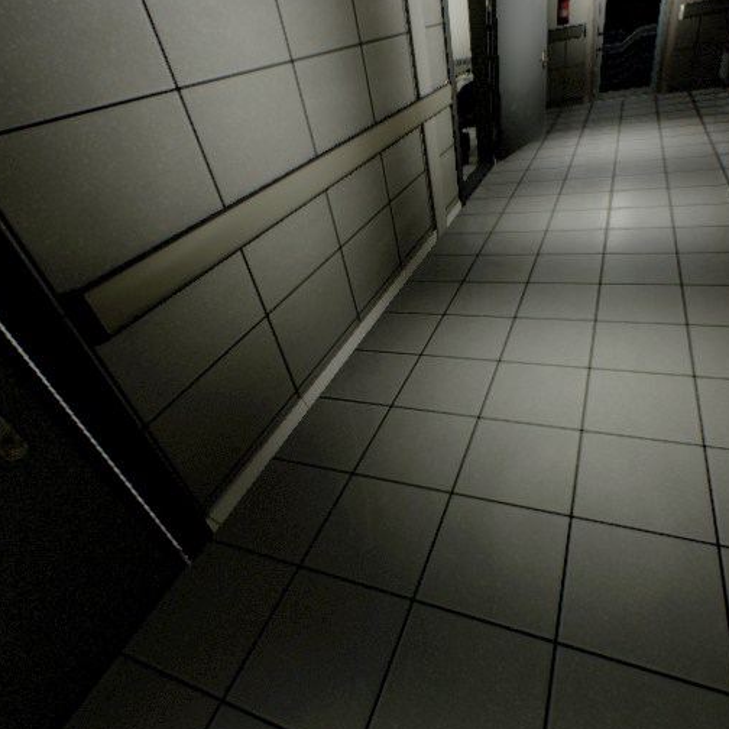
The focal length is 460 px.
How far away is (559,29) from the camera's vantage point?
7.83 metres

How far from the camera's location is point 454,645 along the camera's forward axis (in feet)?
4.93

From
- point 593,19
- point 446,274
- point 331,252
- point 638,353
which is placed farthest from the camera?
point 593,19

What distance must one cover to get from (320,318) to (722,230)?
319 centimetres

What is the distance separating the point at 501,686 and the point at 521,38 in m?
6.94

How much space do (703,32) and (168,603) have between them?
10.2 metres

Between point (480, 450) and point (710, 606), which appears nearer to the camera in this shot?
point (710, 606)

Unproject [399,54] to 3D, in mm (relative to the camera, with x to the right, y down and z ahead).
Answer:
(277, -2270, 3459)

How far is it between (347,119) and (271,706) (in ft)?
9.75

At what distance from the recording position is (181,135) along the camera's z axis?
187 cm

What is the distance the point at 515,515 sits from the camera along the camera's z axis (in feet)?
6.05

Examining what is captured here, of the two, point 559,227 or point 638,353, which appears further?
point 559,227

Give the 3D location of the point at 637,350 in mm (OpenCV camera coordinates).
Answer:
(1548, -77, 2498)

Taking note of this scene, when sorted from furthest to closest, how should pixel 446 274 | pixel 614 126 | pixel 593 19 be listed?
pixel 593 19 → pixel 614 126 → pixel 446 274

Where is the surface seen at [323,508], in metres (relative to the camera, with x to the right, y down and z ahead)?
(-0.18, 0.66, 2.11)

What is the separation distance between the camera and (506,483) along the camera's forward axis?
1.98 meters

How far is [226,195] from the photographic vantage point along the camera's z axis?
2.09m

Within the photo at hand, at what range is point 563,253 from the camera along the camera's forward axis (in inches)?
144

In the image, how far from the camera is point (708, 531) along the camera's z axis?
159 centimetres

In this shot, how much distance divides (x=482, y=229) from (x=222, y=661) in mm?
3998

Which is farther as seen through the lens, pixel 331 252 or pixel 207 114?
pixel 331 252

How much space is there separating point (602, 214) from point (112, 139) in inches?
156

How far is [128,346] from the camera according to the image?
1.74 metres
